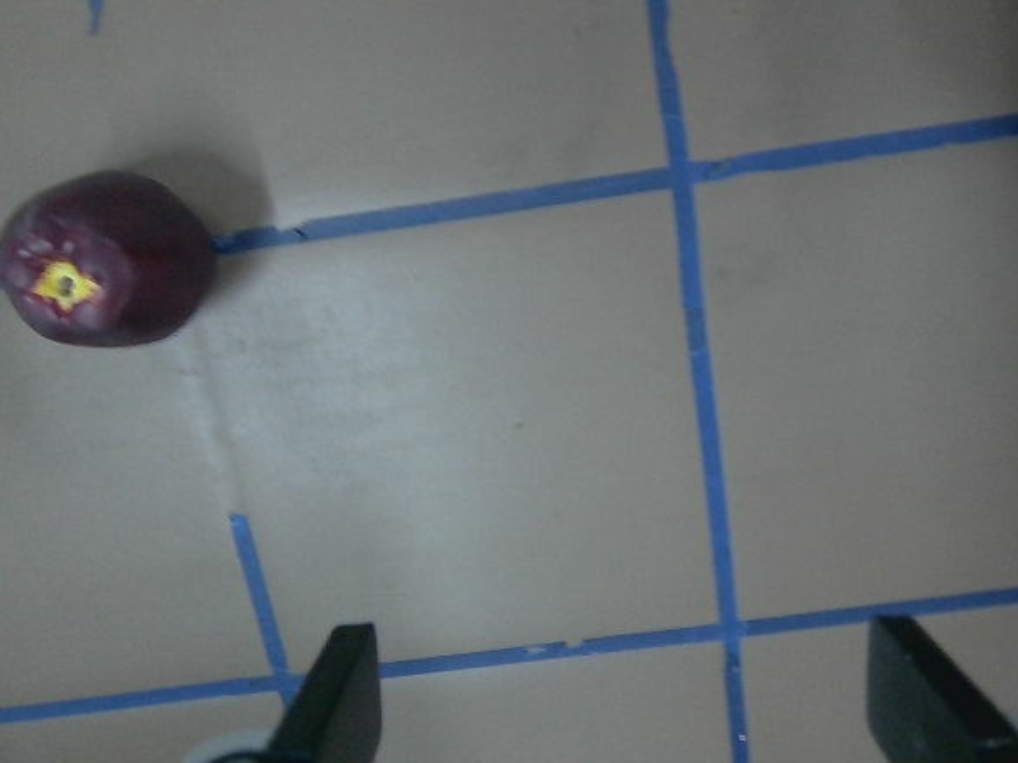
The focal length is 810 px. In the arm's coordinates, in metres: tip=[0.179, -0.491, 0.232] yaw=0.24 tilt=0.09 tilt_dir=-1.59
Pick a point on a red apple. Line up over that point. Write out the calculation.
Red apple: pixel (106, 255)
Where the gripper would land: (594, 371)
Gap right in the image ≈ -0.187 m
Gap up in the image ≈ 0.066 m
Image right, in the arm's axes = (cos(yaw), sin(yaw)) = (cos(0.24), sin(0.24)) = (0.971, 0.238)
Image up, in the arm's axes = (-sin(yaw), cos(yaw)) = (-0.238, 0.971)
Move = gap right × image right + gap up × image up = -0.187 × (0.971, 0.238) + 0.066 × (-0.238, 0.971) = (-0.197, 0.020) m
New position = tip + move = (0.179, -0.491) + (-0.197, 0.020) = (-0.018, -0.471) m
Distance to move = √((-0.197)² + 0.020²) = 0.198 m
Already lined up (within 0.02 m)? 0.198 ≥ 0.02, so no
